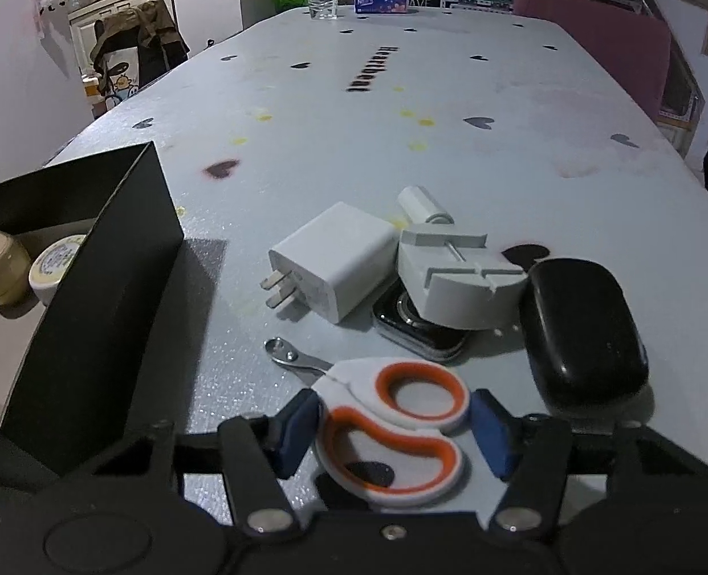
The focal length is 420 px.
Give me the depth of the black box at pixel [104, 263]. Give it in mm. 160mm
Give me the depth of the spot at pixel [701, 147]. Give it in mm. 1604mm
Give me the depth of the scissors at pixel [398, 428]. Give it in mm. 141mm
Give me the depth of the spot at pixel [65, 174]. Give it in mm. 214mm
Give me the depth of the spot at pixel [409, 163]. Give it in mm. 303mm
